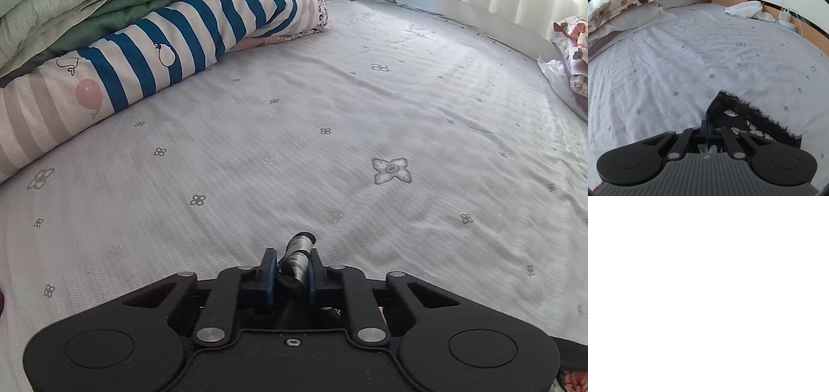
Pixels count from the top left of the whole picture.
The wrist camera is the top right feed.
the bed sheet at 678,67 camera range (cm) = 25
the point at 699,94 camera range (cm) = 21
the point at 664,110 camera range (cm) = 19
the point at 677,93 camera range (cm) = 21
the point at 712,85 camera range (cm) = 22
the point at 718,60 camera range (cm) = 27
